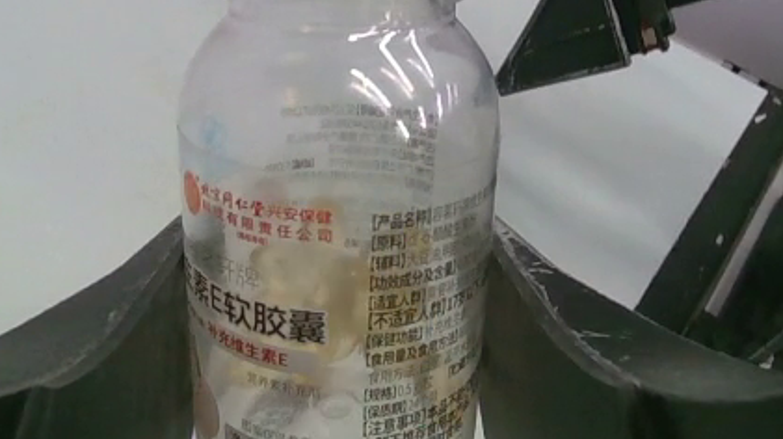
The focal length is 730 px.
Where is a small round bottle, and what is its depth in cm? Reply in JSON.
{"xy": [341, 134], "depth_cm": 9.7}
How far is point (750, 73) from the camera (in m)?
0.804
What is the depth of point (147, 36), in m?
0.669
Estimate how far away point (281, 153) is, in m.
0.097
